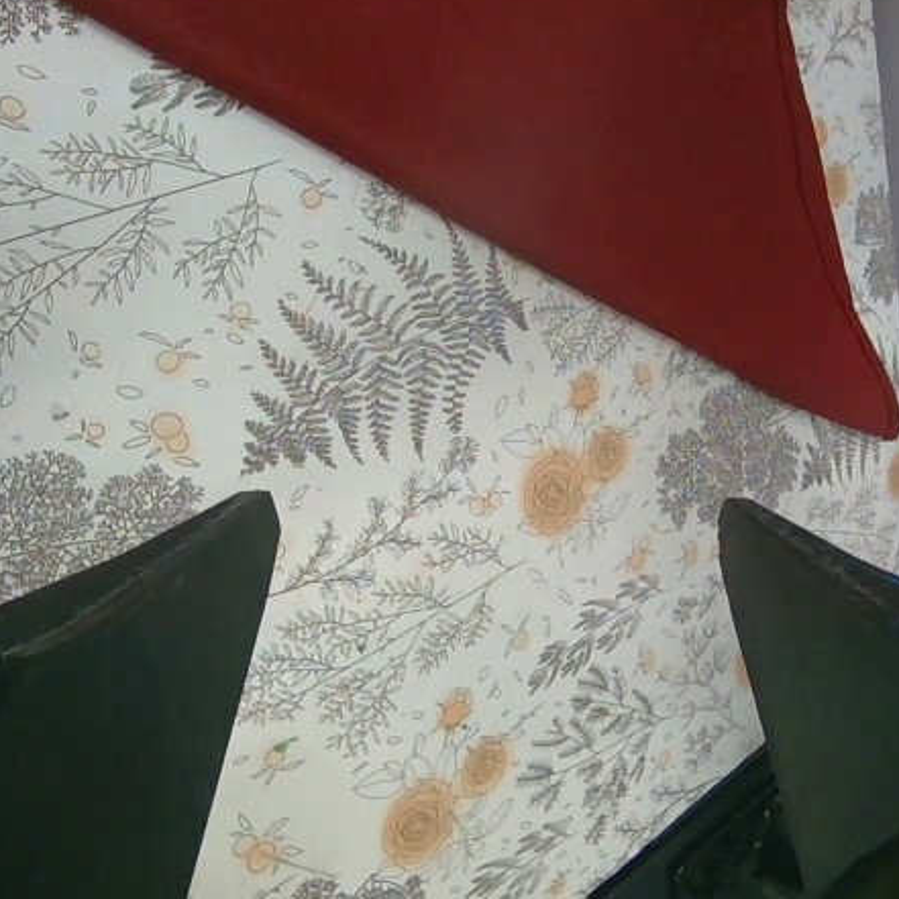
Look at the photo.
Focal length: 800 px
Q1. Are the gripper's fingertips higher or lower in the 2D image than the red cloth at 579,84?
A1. Lower

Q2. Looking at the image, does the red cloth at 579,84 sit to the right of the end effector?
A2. Yes

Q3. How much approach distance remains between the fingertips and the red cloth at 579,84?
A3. Approx. 30.9 centimetres

